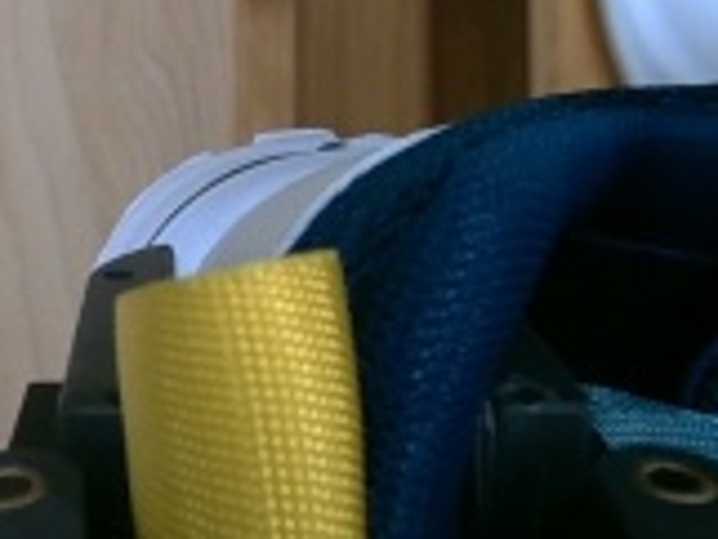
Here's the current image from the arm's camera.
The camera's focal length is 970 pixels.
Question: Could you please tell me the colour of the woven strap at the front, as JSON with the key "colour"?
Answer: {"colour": "yellow"}

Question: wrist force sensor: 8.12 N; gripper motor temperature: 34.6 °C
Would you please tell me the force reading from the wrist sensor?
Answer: 8.12 N

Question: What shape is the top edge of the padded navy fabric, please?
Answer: A smooth, rounded curve

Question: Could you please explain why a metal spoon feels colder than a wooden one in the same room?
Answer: Metal conducts heat away from your hand faster than wood does, so it feels colder.

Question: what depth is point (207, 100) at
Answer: 13.8 in

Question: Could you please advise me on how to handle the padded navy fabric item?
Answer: Grip its padded edge gently but firmly, and avoid snagging the fabric.

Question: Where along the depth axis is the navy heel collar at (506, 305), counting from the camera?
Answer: 3.4 in

